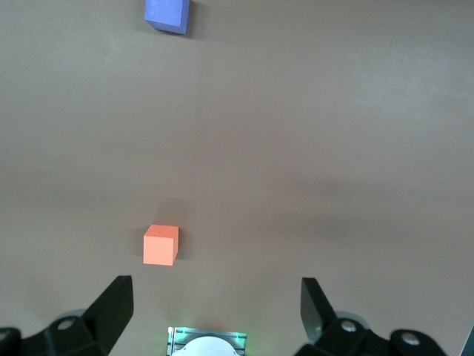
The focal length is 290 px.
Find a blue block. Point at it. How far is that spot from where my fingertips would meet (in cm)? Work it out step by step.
Where the fingertips would meet: at (219, 283), depth ≈ 16.4 cm
Blue block: at (167, 15), depth ≈ 47.1 cm
Forward = object depth − fingertip depth = 47.1 − 16.4 = 30.7 cm
Right of the fingertips ≈ -10.8 cm
Down from the fingertips ≈ -33.1 cm
Straight-line distance = √(forward² + right² + down²) = √(30.7² + (-10.8)² + (-33.1)²) = 46.4 cm
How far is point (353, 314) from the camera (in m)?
0.706
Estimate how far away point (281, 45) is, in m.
0.544
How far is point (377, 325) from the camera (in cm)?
71.8
